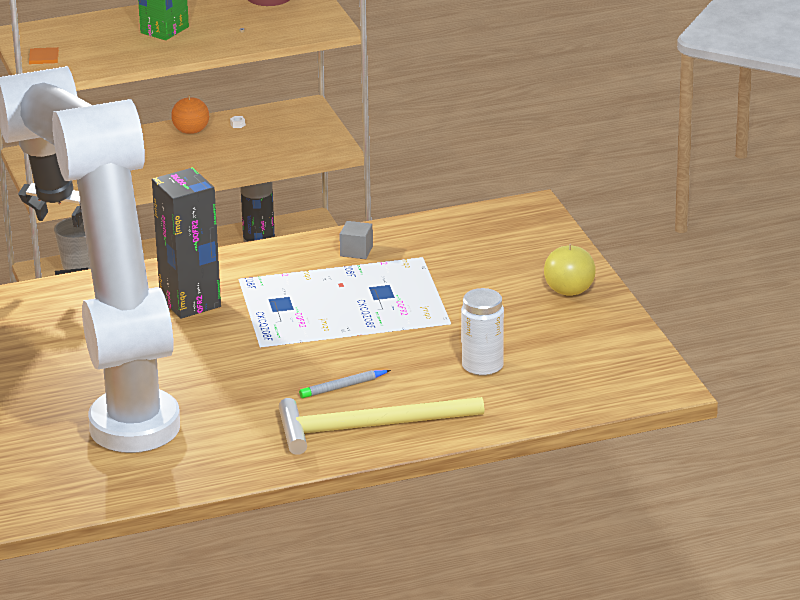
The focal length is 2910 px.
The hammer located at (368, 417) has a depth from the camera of 4.20 m.
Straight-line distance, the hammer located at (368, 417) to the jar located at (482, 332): 0.22 m.
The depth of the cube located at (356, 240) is 4.62 m.
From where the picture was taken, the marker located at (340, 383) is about 4.29 m away.
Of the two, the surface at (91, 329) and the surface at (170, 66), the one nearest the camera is the surface at (91, 329).
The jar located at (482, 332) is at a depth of 4.28 m.
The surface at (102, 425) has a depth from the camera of 4.16 m.
